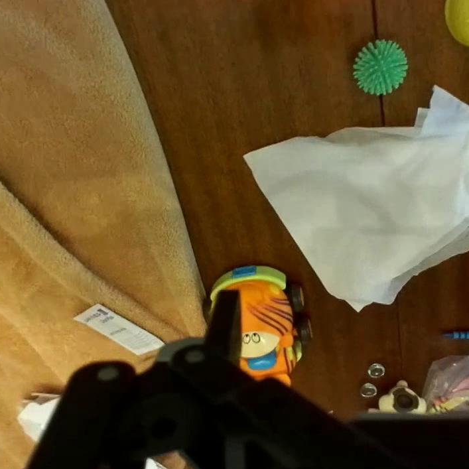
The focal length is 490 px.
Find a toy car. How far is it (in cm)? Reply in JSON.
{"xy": [274, 326], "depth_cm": 43.9}
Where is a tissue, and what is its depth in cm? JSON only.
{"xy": [387, 194], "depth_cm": 42.8}
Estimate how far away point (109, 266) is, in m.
0.466
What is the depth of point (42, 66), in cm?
37.5
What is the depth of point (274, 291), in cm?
44.3
